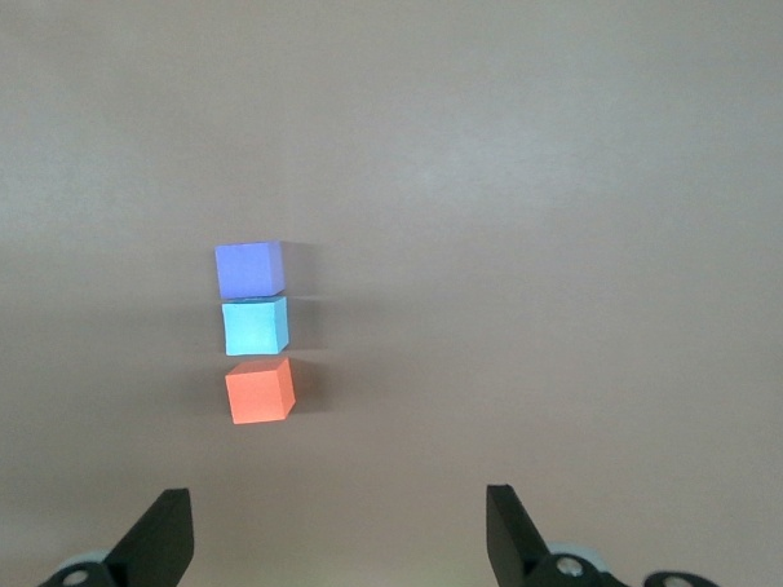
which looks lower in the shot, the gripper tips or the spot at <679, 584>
The spot at <679, 584>

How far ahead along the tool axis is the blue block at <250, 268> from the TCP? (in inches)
Approximately 16.0 in

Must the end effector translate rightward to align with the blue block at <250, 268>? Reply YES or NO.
NO

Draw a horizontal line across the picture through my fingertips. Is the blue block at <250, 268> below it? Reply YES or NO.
NO

